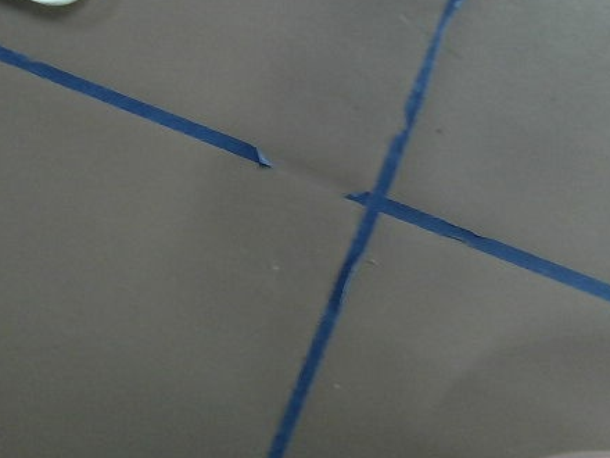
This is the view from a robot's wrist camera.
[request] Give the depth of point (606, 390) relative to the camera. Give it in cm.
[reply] 39.5 centimetres
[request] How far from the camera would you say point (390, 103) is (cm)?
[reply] 41.8 centimetres
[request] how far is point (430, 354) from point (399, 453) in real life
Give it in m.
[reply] 0.066 metres
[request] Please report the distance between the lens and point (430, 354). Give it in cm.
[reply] 41.0 centimetres
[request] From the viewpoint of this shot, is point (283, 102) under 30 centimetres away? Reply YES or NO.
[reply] NO
